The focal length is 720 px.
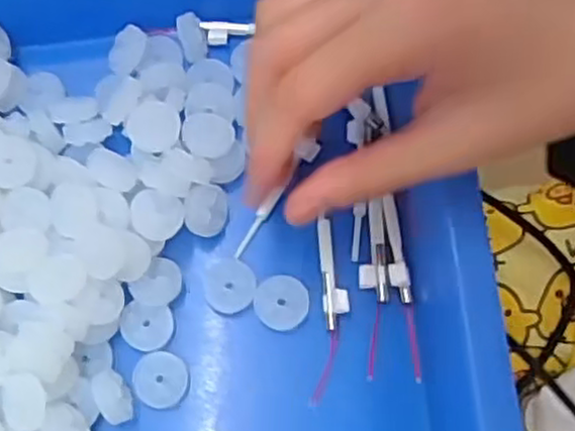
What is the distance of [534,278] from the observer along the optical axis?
44.2 centimetres

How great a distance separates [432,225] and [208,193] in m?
0.085

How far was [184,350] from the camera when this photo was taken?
0.906 ft

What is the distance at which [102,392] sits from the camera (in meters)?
0.254

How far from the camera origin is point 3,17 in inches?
12.21

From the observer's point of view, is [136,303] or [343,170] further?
[136,303]

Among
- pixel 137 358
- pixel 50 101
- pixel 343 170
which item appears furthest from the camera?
pixel 50 101

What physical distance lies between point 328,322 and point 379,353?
0.073 ft

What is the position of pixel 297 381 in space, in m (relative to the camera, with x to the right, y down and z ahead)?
(0.003, 0.063, 0.272)

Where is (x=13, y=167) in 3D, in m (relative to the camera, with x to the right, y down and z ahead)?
(-0.109, -0.020, 0.273)

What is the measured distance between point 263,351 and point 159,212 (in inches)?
2.65

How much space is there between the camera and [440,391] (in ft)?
0.875

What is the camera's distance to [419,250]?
281 millimetres

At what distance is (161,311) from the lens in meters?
0.275

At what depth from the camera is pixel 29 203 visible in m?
0.270

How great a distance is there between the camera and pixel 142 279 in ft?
0.895

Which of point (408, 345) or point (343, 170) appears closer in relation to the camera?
point (343, 170)

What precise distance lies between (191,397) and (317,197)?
0.299 feet

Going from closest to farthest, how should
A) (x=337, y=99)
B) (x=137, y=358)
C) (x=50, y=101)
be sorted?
(x=337, y=99)
(x=137, y=358)
(x=50, y=101)

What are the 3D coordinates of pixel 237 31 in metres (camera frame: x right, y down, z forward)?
(-0.023, -0.081, 0.324)

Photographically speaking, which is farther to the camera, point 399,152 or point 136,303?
point 136,303

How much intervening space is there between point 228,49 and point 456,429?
0.182 m

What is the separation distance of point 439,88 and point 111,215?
0.126 m
